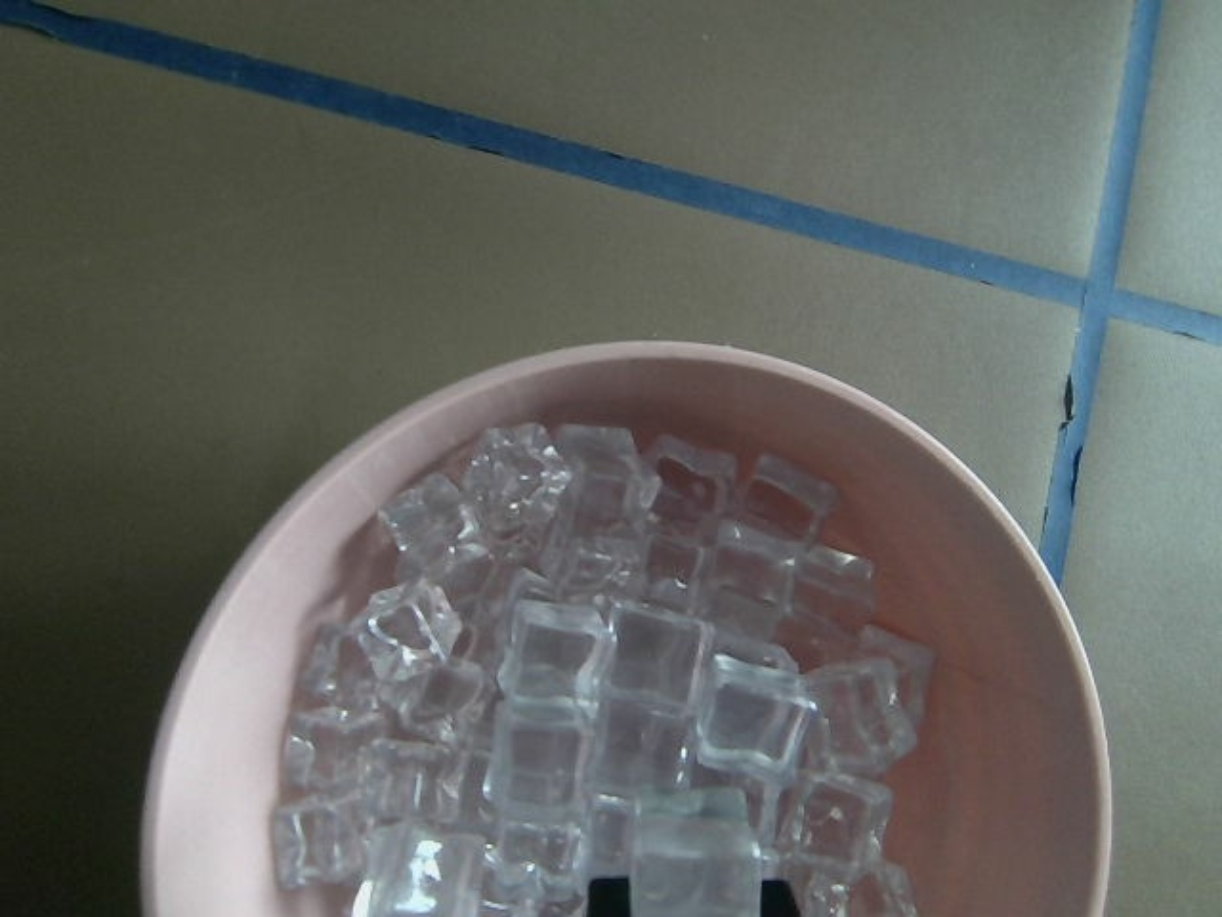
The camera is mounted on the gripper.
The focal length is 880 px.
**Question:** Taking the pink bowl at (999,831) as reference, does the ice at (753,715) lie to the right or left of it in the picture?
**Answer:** Left.

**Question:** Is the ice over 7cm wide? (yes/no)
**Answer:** No.

